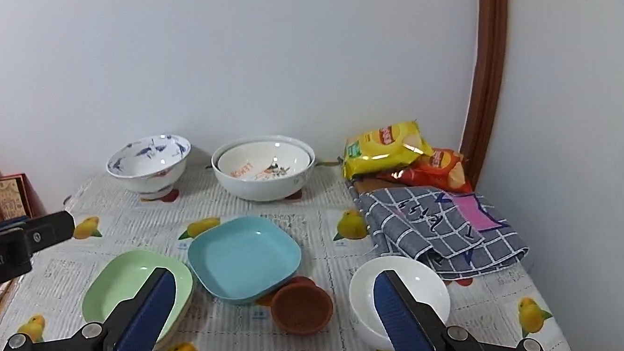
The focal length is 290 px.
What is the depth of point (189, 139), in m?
0.631
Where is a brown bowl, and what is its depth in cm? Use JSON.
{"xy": [301, 309], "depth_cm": 32.7}
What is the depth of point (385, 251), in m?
0.394
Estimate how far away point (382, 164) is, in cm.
53.4
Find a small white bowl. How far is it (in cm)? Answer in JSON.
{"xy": [422, 281], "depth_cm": 31.3}
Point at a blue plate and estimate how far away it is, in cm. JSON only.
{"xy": [244, 257], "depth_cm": 41.2}
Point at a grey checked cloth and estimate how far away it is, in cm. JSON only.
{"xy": [460, 236], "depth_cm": 39.7}
